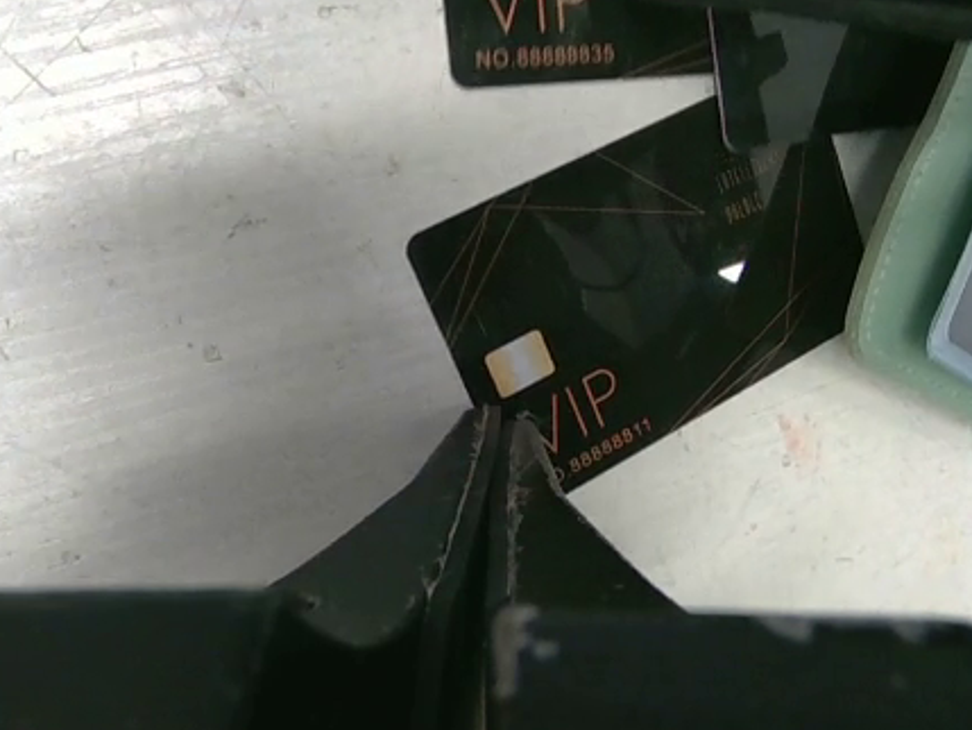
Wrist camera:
**Question:** In a horizontally flipped, selfie-style version of this photo, is the black VIP card at (635, 284) on the left or right?
**Answer:** Left.

**Question:** Which way, left or right, should the card holder at (923, 232) be pushed, as seen from the camera, to bring it to the middle of the picture?
**Answer:** Left.

